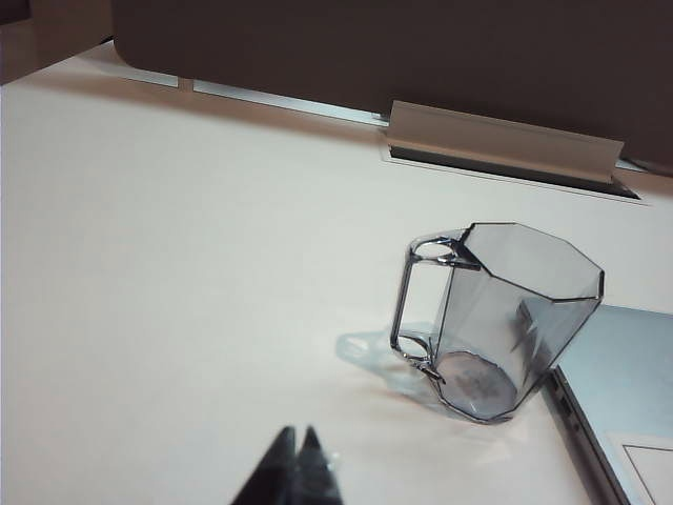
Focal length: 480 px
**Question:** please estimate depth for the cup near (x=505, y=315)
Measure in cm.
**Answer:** 26

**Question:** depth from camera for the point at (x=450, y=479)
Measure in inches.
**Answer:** 10

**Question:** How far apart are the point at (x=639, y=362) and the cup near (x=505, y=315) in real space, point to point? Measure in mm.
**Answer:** 149

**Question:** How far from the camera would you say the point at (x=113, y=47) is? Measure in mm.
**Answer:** 904

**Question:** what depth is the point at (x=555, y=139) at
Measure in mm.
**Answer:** 759

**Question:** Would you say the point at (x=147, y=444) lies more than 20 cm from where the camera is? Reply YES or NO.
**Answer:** YES

